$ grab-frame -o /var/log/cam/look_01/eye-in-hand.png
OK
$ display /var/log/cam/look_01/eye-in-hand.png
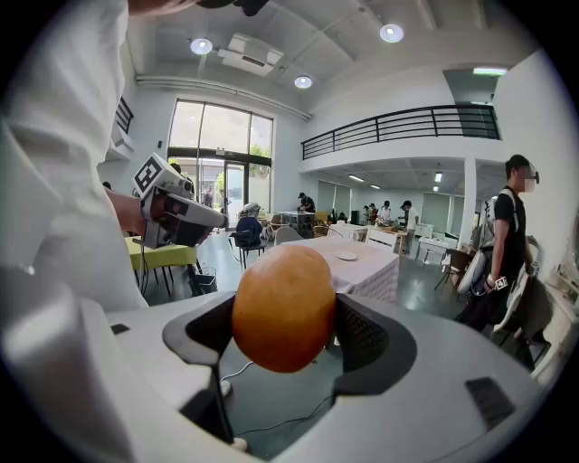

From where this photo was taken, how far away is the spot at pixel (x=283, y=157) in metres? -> I'd estimate 4.86 m.
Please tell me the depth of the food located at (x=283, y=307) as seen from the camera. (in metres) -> About 0.08 m.
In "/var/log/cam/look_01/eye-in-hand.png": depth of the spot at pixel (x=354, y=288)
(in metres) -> The spot at pixel (x=354, y=288) sits about 0.57 m away.
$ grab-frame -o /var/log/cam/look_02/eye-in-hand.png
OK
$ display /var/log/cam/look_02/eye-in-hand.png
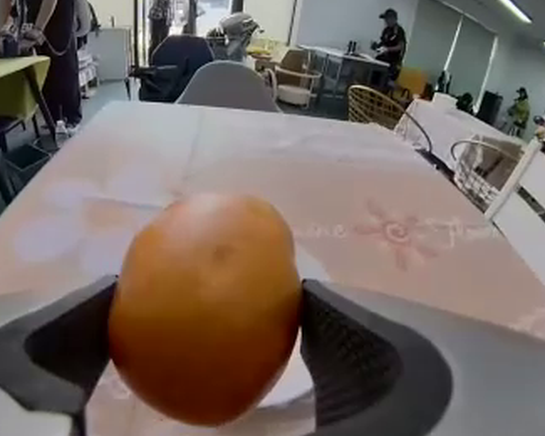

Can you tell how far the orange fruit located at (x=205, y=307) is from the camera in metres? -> 0.07 m or so.
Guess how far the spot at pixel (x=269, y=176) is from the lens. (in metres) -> Close to 0.36 m.
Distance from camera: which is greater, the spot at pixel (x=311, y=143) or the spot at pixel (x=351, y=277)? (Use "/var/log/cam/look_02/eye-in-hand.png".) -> I think the spot at pixel (x=311, y=143).
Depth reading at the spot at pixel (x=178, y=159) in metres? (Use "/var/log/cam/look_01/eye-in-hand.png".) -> 3.23 m or so.
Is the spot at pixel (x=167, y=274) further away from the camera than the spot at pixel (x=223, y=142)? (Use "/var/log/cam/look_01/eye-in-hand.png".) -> no
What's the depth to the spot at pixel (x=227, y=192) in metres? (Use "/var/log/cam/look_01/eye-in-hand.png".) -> Close to 4.28 m.
